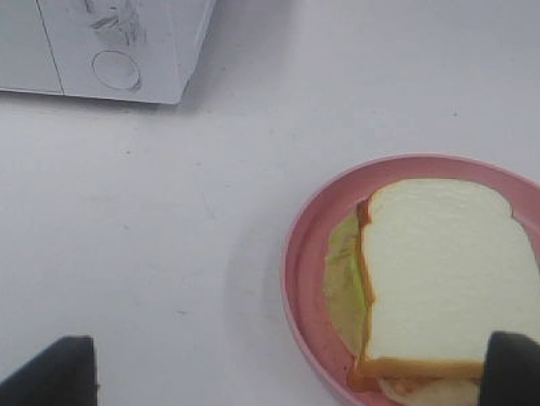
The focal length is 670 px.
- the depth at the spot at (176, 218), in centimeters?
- 47.4 centimeters.
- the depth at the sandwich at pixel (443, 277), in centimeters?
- 37.9 centimeters.
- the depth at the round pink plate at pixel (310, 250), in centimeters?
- 43.1 centimeters.
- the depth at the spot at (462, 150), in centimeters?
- 52.1 centimeters.
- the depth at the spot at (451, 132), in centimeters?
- 53.4 centimeters.
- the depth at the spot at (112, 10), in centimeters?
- 45.4 centimeters.
